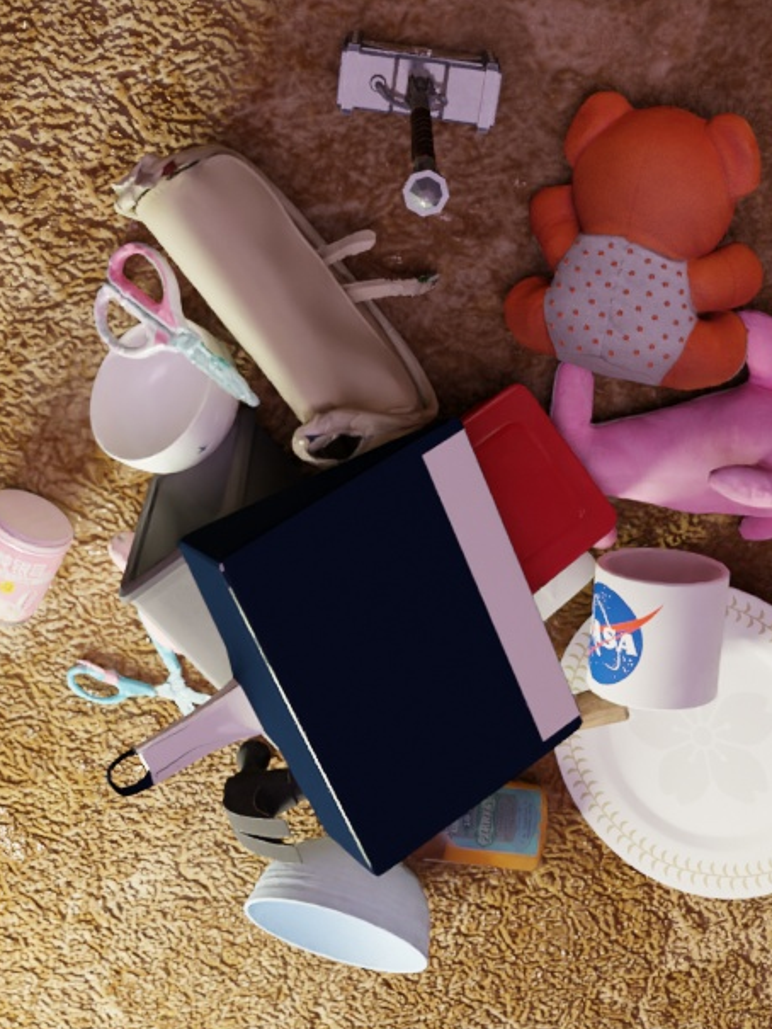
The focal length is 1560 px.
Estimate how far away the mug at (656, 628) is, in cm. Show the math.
Opposite edges: (656, 548), (656, 709)
Physical size ≈ 11.4 cm
Size in the image = 709 − 548 = 161 px
Distance = focal length × physical size ÷ size in the image = 1560 × 11.4 ÷ 161 = 110.5 cm
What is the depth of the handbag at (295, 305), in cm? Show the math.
Opposite edges: (195, 146), (406, 432)
Physical size ≈ 22.3 cm
Size in the image = √((406 − 195)² + (432 − 146)²) = 355 px
Distance = focal length × physical size ÷ size in the image = 1560 × 22.3 ÷ 355 = 98.0 cm
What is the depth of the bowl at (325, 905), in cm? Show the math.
Opposite edges: (258, 879), (429, 944)
Physical size ≈ 14.5 cm
Size in the image = √((429 − 258)² + (944 − 879)²) = 183 px
Distance = focal length × physical size ÷ size in the image = 1560 × 14.5 ÷ 183 = 123.6 cm
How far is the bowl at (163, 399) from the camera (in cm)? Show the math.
Opposite edges: (103, 358), (215, 449)
Physical size ≈ 9.7 cm
Size in the image = √((215 − 103)² + (449 − 358)²) = 144 px
Distance = focal length × physical size ÷ size in the image = 1560 × 9.7 ÷ 144 = 105.1 cm
